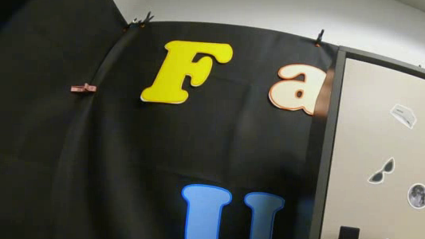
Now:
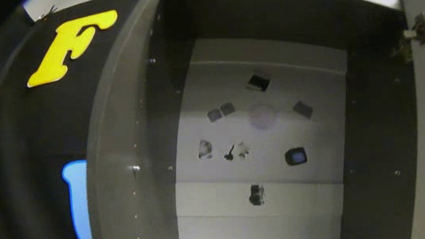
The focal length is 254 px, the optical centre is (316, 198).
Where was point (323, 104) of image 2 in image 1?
hidden
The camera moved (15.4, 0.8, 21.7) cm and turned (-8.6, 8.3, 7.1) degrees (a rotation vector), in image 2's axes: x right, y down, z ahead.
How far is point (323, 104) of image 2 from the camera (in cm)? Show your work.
Match in image 1: hidden, so can't triangulate
Estimated depth ≈ 53.2 cm
